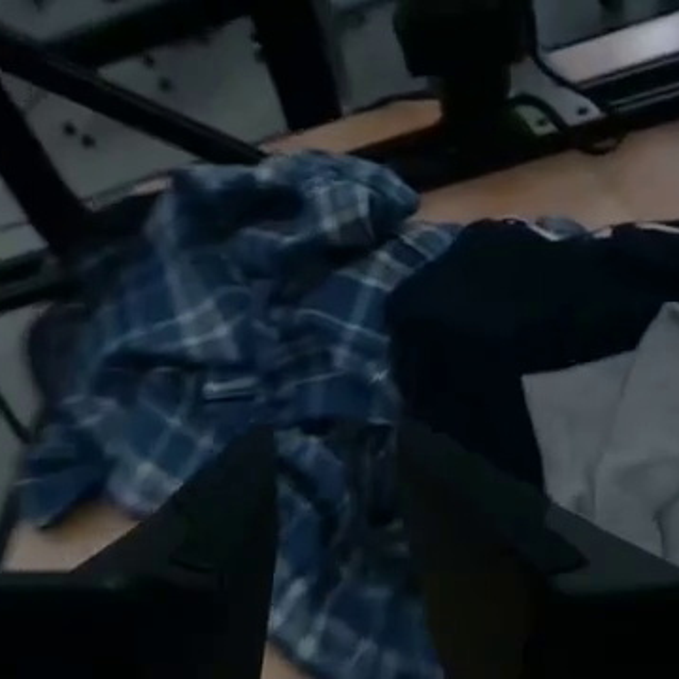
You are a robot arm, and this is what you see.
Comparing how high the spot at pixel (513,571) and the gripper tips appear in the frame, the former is lower.
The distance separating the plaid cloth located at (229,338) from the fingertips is 0.225 m.
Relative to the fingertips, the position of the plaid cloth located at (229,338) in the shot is higher.
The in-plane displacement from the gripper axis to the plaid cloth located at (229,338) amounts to 0.037 m to the left and 0.058 m down.
